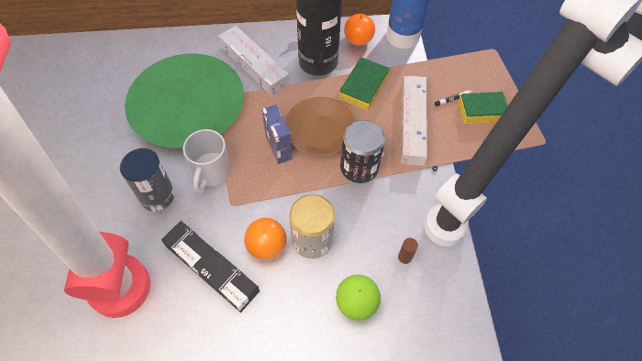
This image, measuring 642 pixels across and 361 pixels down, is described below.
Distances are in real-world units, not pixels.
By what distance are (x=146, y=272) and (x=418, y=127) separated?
564 millimetres

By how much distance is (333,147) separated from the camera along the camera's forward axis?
0.996 meters

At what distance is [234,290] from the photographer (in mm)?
838

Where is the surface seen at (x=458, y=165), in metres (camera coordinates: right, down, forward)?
(0.459, -0.052, 1.730)

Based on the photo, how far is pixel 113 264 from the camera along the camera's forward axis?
754 millimetres

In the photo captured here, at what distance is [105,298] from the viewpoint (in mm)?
774

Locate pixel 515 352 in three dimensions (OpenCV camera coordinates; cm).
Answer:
(53.6, 47.3, 144.5)

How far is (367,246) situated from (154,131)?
47.6cm

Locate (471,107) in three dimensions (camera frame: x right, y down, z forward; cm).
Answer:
(30.0, -14.6, 102.4)

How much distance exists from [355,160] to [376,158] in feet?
0.124

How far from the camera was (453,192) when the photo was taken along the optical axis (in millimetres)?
807

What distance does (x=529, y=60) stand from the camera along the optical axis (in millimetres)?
1959

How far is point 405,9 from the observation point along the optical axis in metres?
1.046

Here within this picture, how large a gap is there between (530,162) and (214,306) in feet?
4.185

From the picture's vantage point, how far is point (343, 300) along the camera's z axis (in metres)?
0.812

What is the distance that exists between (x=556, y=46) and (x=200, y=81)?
717mm

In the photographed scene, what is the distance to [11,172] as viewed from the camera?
46.9cm

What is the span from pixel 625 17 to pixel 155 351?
0.795 m
